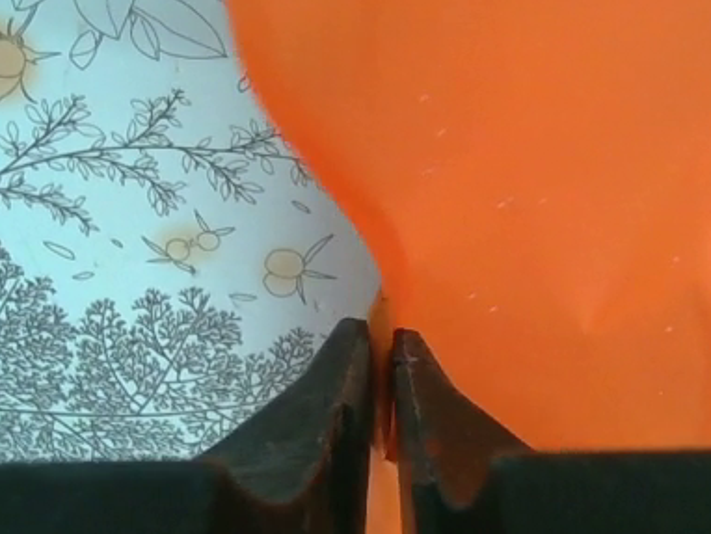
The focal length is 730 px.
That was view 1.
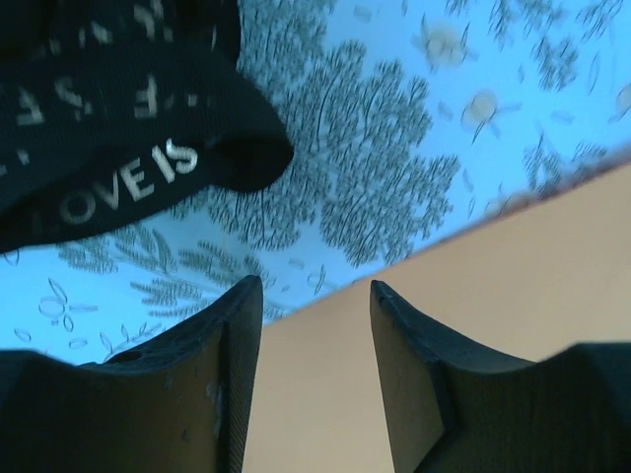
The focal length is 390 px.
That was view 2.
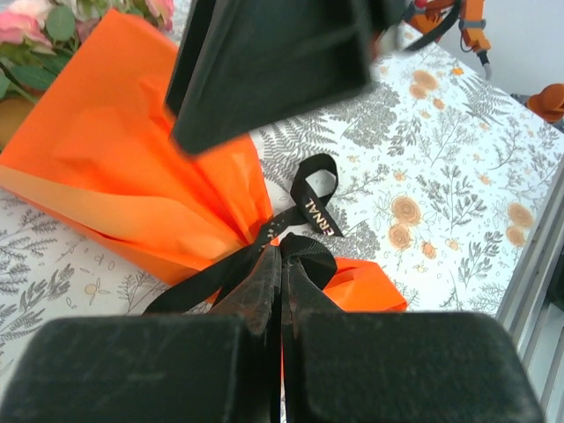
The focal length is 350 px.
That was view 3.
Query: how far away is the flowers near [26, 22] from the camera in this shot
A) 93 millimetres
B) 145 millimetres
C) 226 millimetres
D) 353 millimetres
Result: D) 353 millimetres
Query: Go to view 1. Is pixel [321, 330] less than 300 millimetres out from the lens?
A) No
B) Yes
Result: B) Yes
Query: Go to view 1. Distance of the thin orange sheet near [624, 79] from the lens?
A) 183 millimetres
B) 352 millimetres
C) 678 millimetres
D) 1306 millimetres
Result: A) 183 millimetres
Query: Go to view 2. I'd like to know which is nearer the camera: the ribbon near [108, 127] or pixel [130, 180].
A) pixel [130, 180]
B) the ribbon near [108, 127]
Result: B) the ribbon near [108, 127]
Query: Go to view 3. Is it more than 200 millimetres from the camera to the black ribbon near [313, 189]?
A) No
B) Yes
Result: B) Yes
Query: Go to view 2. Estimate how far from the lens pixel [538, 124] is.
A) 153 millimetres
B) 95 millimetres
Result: A) 153 millimetres
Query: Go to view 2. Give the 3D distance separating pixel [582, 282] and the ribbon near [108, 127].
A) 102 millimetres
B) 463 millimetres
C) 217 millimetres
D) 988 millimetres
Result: C) 217 millimetres
